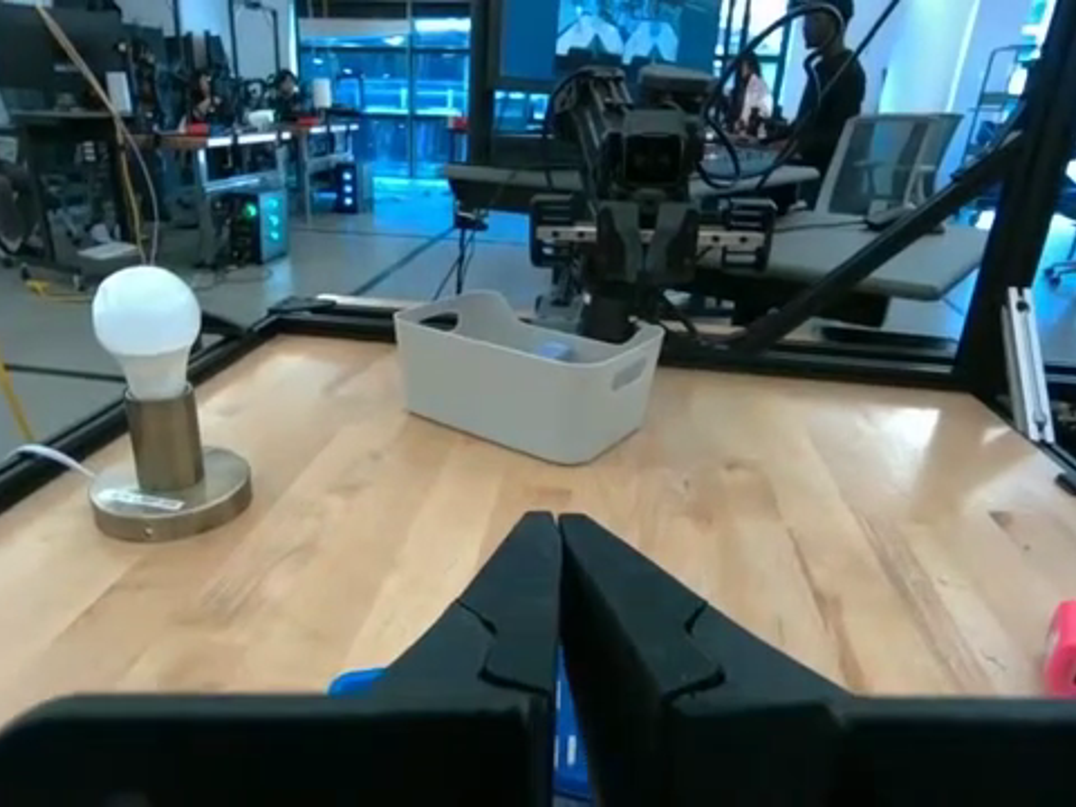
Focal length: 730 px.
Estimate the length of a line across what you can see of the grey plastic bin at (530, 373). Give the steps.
Real span ≈ 21.0 cm
Edge pixels: (397, 349), (646, 404)
Span in the image = √((646 − 397)² + (404 − 349)²) = 255 px
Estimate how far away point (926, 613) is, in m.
0.394
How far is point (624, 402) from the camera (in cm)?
57.2
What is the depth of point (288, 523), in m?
0.457
